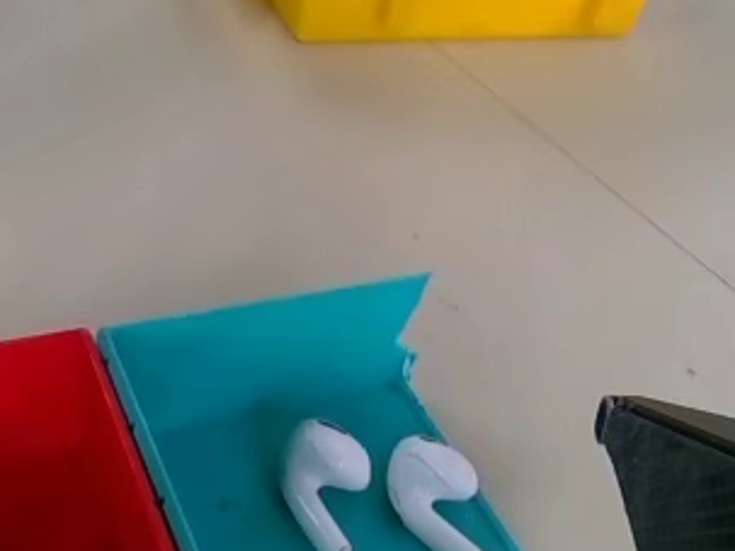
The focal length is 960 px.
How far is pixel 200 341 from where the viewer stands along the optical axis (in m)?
0.20

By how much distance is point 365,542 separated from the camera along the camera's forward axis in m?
0.21

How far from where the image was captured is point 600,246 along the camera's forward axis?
0.32m

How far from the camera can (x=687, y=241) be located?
0.33m

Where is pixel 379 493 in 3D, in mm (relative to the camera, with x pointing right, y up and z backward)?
(3, -50, -217)

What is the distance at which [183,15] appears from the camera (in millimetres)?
379

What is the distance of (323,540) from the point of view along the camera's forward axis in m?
0.20

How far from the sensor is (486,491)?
225 mm

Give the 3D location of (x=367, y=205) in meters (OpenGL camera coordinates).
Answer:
(-0.001, 0.022, -0.308)

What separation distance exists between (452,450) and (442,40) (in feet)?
0.76

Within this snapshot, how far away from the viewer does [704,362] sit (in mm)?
283

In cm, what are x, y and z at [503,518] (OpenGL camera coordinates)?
(3.1, -5.6, -22.0)

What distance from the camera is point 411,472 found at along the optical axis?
0.685ft
